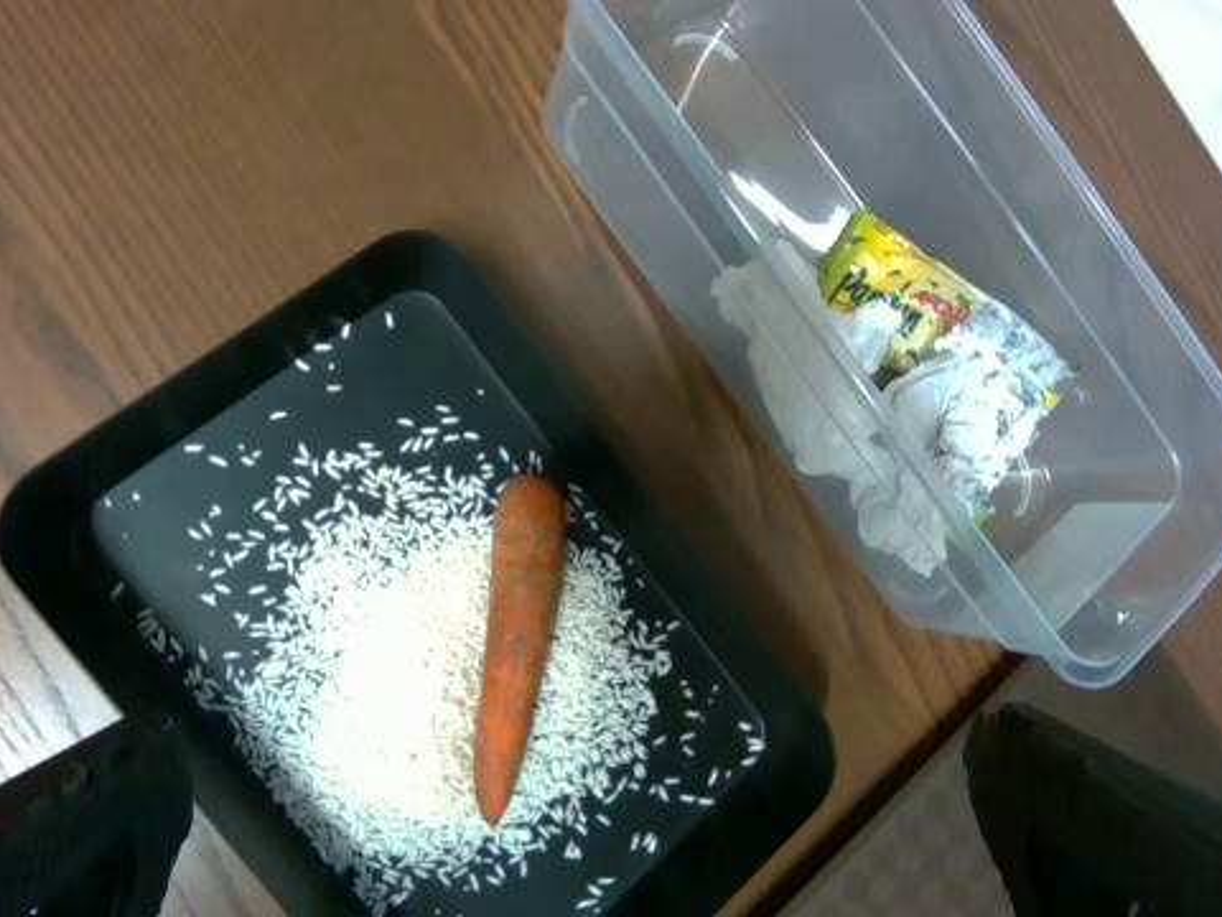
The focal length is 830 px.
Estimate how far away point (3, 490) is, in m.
0.297
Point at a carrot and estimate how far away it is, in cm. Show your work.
Pixel: (530, 518)
Opposite edges: (504, 814), (535, 477)
Size in the image = √((535 - 504)² + (814 - 477)²) = 338 px
True size ≈ 12.8 cm
Depth = focal length × true size / size in the image = 830 × 12.8 / 338 = 31.4 cm
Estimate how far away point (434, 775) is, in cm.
31.8
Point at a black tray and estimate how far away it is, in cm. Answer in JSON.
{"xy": [77, 533], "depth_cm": 29.9}
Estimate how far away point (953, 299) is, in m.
0.354
